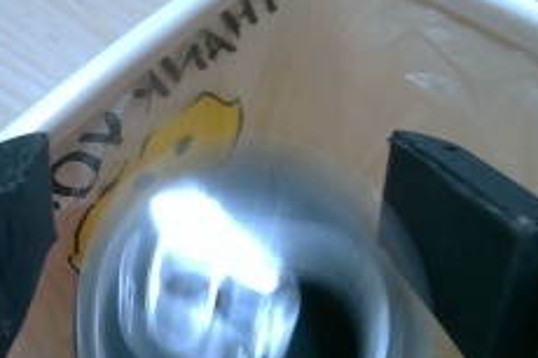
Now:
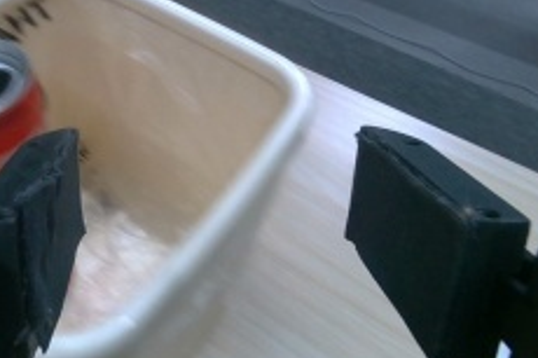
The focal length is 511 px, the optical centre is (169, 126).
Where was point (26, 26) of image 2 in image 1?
[244, 25]
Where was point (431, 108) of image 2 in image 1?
out of view
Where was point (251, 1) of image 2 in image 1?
out of view
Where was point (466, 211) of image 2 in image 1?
on the gripper
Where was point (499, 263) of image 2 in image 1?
on the gripper
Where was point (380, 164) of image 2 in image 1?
on the gripper
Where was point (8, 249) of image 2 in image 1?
on the gripper
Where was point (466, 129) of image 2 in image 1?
out of view
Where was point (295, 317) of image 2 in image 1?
out of view
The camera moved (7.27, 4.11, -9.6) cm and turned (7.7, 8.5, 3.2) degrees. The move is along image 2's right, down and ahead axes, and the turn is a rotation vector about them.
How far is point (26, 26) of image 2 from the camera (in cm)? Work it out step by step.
Same point in image 1: (244, 25)
Lens distortion: small
Without the rotation = (244, 25) rotated by (-7.7, -8.5, -3.2) degrees = (163, 94)
Shift in x = 163 − 26 = 137 px
Pixels from centre = 163 − 169 = -6 px
Depth = (focal length × move right − pixels from centre × move ahead) ÷ shift = (511 × 7.27 − (-6) × (-9.6)) ÷ 137 = (3714.97 − 57.6) ÷ 137 = 3657.37 ÷ 137 = 26.7 cm
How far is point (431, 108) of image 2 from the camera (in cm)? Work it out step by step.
Same point in image 1: out of view, so can't triangulate
Depth by eye ≈ 137.4 cm
